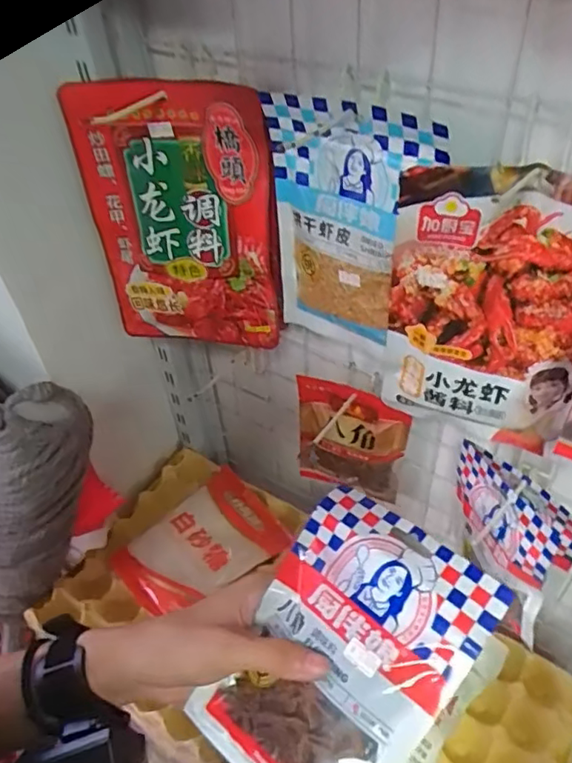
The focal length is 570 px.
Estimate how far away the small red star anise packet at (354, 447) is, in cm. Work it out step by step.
Opposite edges: (298, 424), (405, 450)
True size ≈ 12.5 cm
Size in pixels = sqrt((405 - 298)^2 + (450 - 424)^2) = 110 px
Depth = focal length * true size / size in pixels = 570 * 12.5 / 110 = 64.8 cm
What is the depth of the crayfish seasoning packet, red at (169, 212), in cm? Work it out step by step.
Opposite edges: (169, 79), (169, 337)
True size ≈ 24.7 cm
Size in pixels = 337 - 79 = 258 px
Depth = focal length * true size / size in pixels = 570 * 24.7 / 258 = 54.6 cm
